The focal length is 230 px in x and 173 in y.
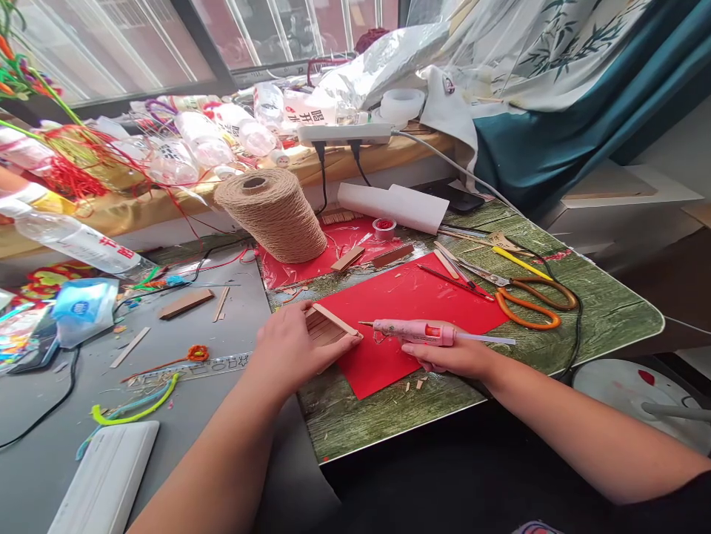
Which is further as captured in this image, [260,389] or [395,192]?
[395,192]

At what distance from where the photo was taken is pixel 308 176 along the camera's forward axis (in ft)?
1.56

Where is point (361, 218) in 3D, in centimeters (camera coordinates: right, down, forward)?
(1.7, -14.9, 55.6)

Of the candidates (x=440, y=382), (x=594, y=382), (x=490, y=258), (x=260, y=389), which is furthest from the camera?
(x=594, y=382)

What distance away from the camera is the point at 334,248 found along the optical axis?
51.3cm

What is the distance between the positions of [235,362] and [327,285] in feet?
0.71

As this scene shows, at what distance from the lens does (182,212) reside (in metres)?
0.47

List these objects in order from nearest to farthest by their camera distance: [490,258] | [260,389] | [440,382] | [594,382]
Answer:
[260,389] → [440,382] → [490,258] → [594,382]

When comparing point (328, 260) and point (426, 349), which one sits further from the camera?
point (328, 260)

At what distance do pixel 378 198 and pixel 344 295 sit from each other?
0.874 feet

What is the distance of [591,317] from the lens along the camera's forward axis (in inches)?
13.73

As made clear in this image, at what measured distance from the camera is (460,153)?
19.83 inches

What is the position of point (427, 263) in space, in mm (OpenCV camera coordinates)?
(143, -10, 451)

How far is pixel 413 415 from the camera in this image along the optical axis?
29.9 centimetres

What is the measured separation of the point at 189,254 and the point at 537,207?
2.947ft

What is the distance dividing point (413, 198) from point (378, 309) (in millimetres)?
293

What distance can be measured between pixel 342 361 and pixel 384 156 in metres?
0.50

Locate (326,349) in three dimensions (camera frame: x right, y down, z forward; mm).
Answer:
(-36, 138, 294)

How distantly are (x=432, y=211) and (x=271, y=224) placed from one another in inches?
11.71

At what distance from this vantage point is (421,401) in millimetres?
308

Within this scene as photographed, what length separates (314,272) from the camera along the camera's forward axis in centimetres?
47.4

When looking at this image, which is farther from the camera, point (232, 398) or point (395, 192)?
point (395, 192)

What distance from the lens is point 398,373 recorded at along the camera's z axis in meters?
0.33
